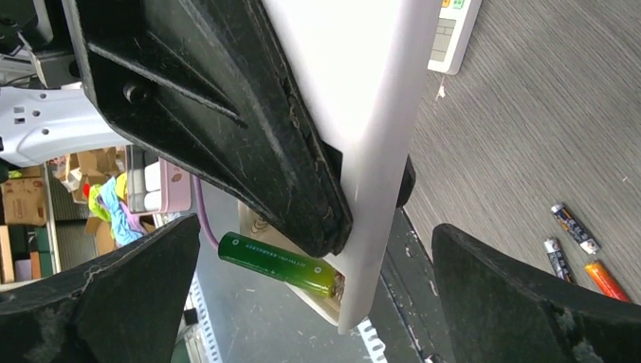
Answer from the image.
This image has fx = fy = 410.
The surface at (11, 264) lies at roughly 305.6 cm from the camera.
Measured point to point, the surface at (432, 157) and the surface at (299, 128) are 32.9 cm apart.
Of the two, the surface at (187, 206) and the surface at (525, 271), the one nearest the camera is the surface at (525, 271).
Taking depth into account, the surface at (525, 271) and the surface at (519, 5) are 31.5 cm apart.
